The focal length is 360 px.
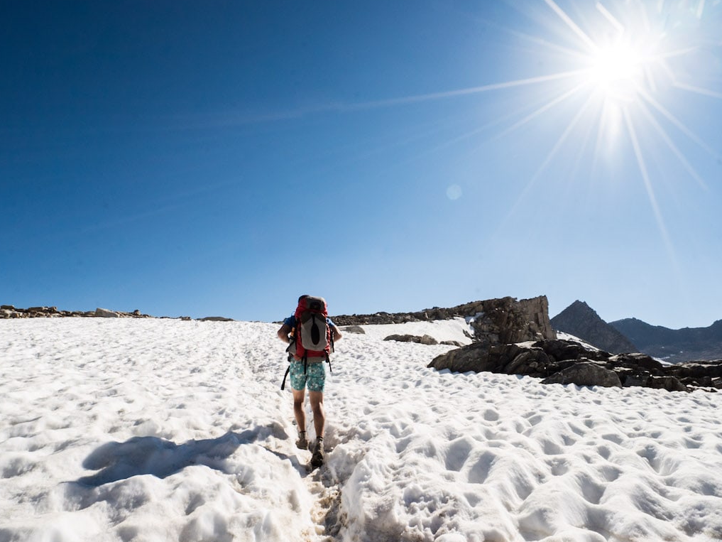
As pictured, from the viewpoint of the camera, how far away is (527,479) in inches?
170

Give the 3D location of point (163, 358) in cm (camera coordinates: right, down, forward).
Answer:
(-681, 307, 1193)

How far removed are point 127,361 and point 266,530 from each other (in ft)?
32.5

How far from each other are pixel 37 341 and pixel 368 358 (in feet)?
42.3

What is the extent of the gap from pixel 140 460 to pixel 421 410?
4951 mm

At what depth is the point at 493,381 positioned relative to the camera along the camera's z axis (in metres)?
11.0

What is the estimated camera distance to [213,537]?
3118 mm

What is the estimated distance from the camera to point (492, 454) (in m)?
4.85

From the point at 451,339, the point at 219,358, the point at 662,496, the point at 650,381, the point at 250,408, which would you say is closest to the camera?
the point at 662,496

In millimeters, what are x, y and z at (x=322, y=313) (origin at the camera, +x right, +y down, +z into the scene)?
(-655, 741, 5899)

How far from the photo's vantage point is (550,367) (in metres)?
11.7

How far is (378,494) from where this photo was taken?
13.8 ft

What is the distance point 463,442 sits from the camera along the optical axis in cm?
530

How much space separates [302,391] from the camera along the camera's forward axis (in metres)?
5.97

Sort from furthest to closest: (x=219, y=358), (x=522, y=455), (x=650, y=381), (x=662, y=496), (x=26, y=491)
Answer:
(x=219, y=358), (x=650, y=381), (x=522, y=455), (x=662, y=496), (x=26, y=491)

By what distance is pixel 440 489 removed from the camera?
13.3 feet

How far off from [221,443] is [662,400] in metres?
10.2

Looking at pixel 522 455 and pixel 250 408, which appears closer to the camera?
pixel 522 455

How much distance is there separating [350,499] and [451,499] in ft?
4.01

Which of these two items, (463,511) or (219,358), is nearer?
(463,511)

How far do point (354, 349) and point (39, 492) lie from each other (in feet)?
48.1

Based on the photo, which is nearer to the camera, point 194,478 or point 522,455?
point 194,478

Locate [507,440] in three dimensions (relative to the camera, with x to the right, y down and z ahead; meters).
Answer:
(2.19, 2.59, 5.51)
